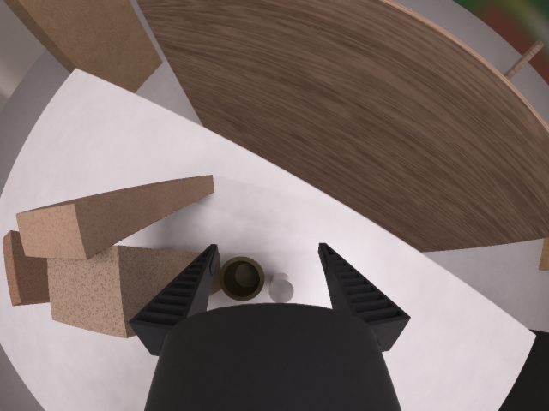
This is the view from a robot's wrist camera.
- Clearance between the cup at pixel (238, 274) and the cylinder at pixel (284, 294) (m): 0.007
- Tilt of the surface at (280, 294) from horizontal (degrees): 0
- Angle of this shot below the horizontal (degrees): 78
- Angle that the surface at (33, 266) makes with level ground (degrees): 90
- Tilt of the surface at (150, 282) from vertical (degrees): 0
